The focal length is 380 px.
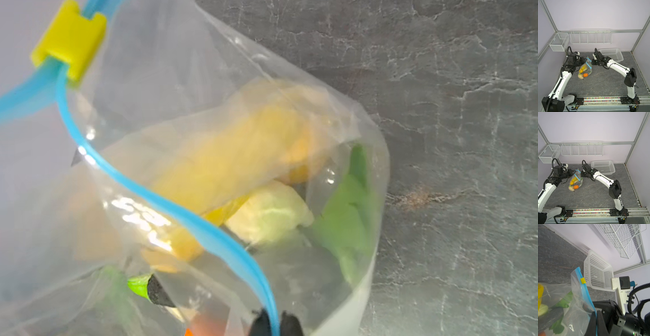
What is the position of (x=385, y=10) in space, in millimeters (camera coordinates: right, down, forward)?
(92, -117, 287)

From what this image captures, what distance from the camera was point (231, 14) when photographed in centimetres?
37.1

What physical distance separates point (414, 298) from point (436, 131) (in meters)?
0.109

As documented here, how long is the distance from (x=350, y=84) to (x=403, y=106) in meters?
0.046

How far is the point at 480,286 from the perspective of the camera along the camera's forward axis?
0.252 m

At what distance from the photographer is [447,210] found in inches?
10.34

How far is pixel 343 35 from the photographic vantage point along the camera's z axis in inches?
12.04

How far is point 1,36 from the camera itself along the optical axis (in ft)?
1.483

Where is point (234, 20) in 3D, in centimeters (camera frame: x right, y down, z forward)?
(-3.5, -14.0, 36.9)

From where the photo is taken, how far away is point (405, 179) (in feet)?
0.910

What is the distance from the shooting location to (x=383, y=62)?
0.943ft

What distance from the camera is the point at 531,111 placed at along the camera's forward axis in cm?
23.6

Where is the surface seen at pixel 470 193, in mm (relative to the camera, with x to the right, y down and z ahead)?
(134, 15, 255)

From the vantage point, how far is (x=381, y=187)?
0.287 metres
